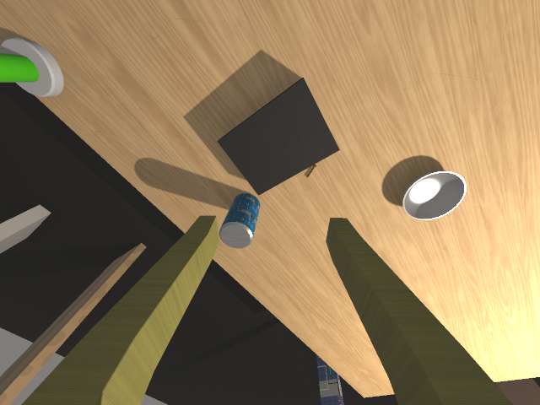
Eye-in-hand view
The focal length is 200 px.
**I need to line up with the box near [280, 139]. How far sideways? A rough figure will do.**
0.01 m to the right

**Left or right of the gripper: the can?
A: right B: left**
B

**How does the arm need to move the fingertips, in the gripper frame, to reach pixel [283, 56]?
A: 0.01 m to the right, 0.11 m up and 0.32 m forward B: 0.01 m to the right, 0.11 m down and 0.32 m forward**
A

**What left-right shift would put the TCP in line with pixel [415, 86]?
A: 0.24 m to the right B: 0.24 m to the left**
A

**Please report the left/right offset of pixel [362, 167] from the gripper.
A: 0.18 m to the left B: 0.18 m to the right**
B

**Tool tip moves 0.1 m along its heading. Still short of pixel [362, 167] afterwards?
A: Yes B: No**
A

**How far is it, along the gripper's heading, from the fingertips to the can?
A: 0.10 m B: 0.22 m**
B

